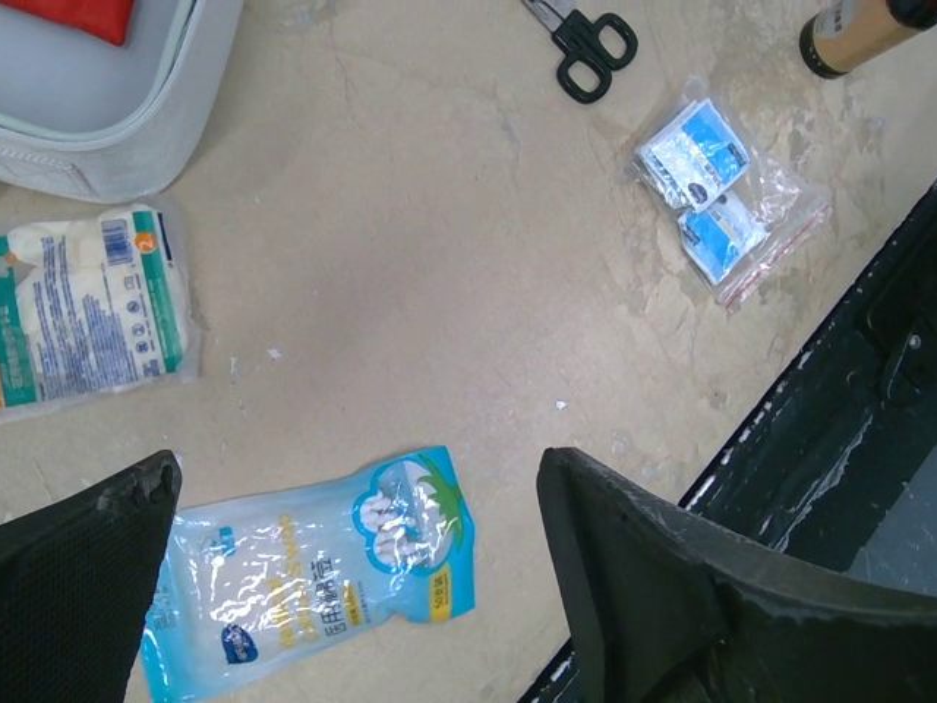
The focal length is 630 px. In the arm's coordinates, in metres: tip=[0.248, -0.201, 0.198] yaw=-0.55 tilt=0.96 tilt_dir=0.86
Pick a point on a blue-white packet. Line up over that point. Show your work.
Blue-white packet: at (308, 571)
Going straight down, the gripper lands at: (306, 444)
Error right in the image ≈ 0.001 m
Error up in the image ≈ -0.061 m
Image right, in the arm's axes = (cos(yaw), sin(yaw)) = (cos(-0.55), sin(-0.55)) = (0.853, -0.523)
Image up, in the arm's axes = (-sin(yaw), cos(yaw)) = (0.523, 0.853)
Move = error right * image right + error up * image up = 0.001 * (0.853, -0.523) + (-0.061) * (0.523, 0.853) = (-0.031, -0.053) m
New position = tip + move = (0.248, -0.201) + (-0.031, -0.053) = (0.217, -0.254) m
Distance to move = sqrt((-0.031)^2 + (-0.053)^2) = 0.061 m
Lined up before moving (within 0.02 m)? 0.061 >= 0.02, so no
